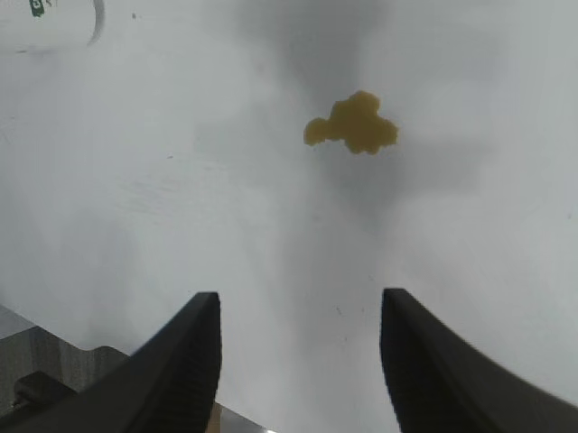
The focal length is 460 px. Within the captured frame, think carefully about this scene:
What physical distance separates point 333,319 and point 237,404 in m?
0.119

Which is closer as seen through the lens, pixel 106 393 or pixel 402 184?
pixel 106 393

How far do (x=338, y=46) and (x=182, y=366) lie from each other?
261 mm

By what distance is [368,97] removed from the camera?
0.297 metres

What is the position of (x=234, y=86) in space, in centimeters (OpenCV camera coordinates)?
(-4.3, -9.0, 34.7)

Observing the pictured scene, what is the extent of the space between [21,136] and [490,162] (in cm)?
45.6

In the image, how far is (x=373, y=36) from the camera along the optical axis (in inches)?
11.48

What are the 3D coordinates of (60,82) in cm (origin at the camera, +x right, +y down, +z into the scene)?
(-22.1, -11.9, 44.8)

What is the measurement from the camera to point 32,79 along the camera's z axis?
1.537 feet

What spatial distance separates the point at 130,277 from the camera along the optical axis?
16.68 inches

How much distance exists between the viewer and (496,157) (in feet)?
0.864

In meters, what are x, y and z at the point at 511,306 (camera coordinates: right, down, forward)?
(0.125, 0.057, 0.267)

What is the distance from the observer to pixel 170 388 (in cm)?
7.8

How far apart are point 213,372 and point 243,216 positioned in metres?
0.246

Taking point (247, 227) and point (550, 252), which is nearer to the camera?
point (550, 252)

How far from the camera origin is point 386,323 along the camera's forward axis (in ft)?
0.377

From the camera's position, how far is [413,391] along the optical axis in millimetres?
96

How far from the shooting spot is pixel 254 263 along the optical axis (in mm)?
354

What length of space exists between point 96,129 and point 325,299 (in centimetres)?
26.5

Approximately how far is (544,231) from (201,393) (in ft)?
0.727

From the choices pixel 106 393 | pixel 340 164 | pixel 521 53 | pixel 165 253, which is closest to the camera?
pixel 106 393

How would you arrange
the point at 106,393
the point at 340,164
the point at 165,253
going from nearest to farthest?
the point at 106,393 → the point at 340,164 → the point at 165,253

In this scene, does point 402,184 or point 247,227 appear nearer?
point 402,184
